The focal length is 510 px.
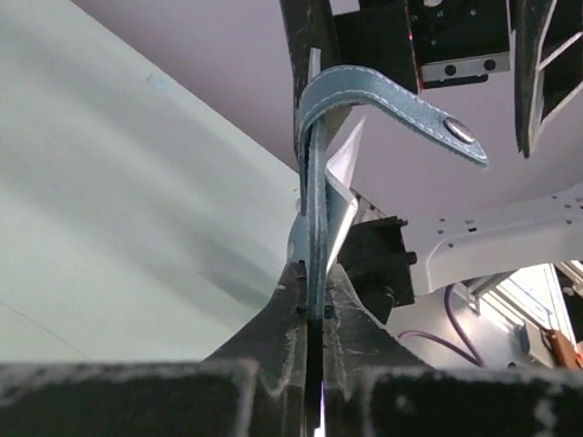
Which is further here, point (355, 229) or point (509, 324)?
point (509, 324)

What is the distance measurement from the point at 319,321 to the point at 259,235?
0.525 meters

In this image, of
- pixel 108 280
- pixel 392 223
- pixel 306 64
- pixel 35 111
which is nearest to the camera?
pixel 306 64

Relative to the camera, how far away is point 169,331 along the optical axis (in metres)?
0.465

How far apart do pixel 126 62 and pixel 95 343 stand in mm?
423

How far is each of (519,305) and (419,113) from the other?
904mm

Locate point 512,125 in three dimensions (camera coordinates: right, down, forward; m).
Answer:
(0.318, -0.134, 0.711)

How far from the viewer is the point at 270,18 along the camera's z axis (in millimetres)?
712

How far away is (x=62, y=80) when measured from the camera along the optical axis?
599 mm

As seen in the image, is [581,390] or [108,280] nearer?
[581,390]

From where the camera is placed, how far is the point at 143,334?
44.8 cm

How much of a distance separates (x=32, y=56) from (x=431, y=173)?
55.8 centimetres

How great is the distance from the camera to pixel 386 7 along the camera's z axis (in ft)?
0.812

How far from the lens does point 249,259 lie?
1.931 feet

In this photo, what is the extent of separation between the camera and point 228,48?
0.749 metres

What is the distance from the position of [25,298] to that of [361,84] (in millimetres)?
374

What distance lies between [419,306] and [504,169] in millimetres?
244

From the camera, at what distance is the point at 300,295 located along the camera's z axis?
117 millimetres

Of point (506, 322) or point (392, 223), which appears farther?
point (506, 322)

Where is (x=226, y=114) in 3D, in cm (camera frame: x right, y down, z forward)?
(-10.1, -16.3, 80.7)

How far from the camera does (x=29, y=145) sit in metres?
0.511

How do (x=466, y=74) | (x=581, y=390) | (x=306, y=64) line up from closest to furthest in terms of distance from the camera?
(x=581, y=390) → (x=306, y=64) → (x=466, y=74)

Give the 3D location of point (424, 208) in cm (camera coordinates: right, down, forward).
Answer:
(21.7, -1.6, 81.7)
